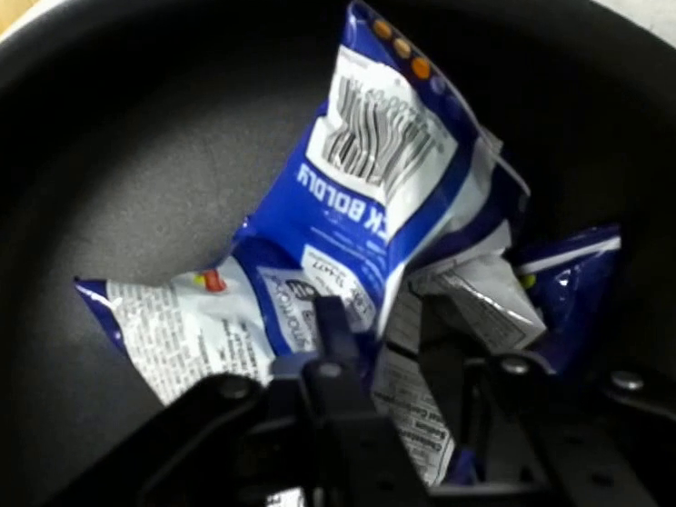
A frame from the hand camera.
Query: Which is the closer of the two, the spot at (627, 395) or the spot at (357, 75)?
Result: spot at (627, 395)
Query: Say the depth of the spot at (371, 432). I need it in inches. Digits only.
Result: 3.8
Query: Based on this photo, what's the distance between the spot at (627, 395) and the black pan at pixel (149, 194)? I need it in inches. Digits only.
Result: 6.1
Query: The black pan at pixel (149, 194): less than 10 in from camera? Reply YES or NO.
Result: YES
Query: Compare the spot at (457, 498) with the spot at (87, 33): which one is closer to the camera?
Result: spot at (457, 498)
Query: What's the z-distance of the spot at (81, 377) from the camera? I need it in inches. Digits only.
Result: 9.1
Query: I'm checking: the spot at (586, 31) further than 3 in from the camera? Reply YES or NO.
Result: YES
